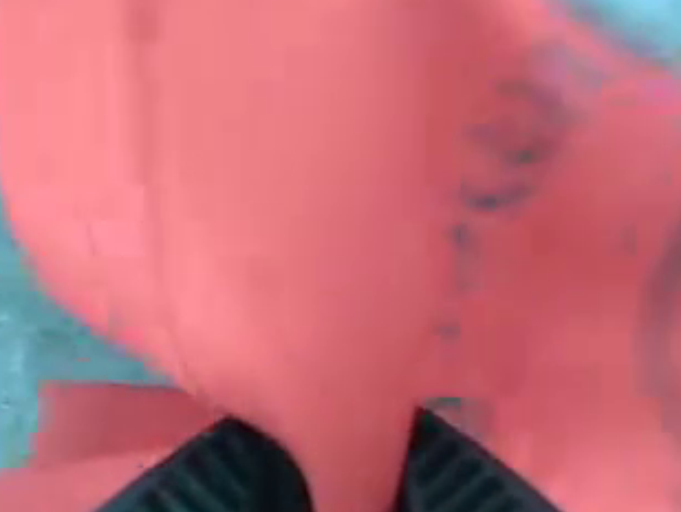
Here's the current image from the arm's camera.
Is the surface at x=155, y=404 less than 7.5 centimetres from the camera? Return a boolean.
false
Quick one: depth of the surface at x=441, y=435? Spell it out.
twelve centimetres
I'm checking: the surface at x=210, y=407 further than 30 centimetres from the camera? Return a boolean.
false
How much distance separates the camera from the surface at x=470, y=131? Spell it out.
thirteen centimetres
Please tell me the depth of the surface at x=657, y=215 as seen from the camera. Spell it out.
thirteen centimetres
